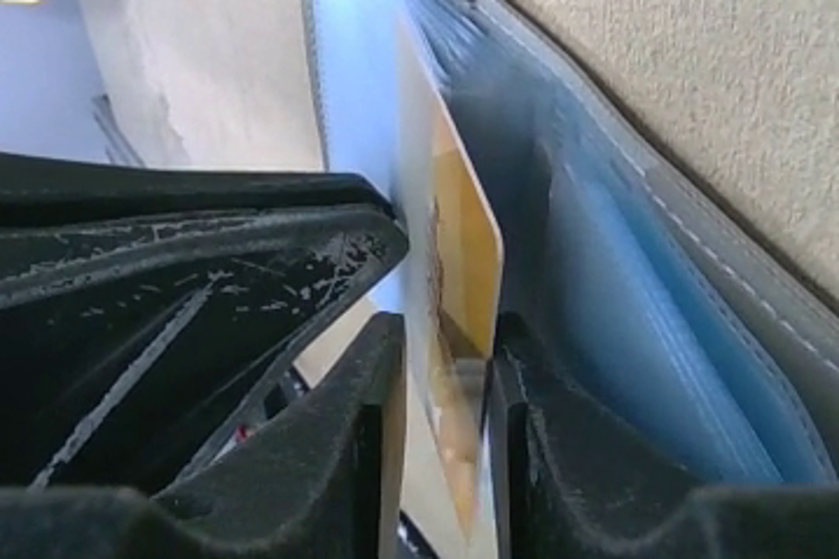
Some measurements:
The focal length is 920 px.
With the least rotation, the arm should get the card holder seen at (662,307) off the edge of the image. Should the camera yaw right or left?

Left.

If you swept your gaze across the photo from one side edge to the other, which edge, left or right, should you start from to reach the card holder seen at (662,307) as late as possible?

Left.

